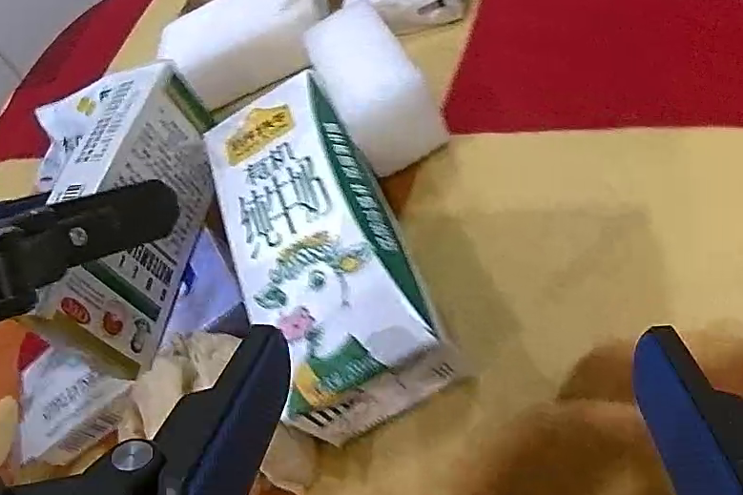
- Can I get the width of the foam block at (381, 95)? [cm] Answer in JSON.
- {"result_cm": 3.0}
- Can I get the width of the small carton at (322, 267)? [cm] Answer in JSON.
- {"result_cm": 4.8}
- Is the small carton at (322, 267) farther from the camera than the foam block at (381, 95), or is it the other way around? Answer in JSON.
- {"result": "foam block"}
